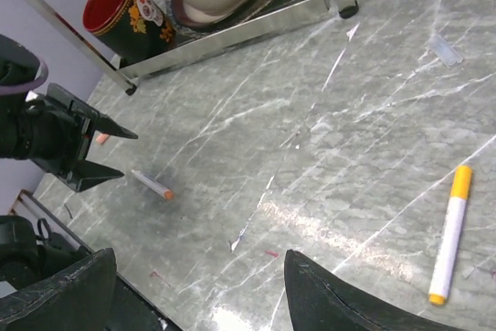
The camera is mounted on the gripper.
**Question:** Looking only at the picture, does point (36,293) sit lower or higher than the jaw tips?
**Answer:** lower

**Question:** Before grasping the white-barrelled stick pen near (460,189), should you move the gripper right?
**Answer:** yes

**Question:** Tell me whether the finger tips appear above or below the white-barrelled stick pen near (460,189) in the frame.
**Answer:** below

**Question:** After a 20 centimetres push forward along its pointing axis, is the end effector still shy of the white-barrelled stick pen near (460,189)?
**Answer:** no

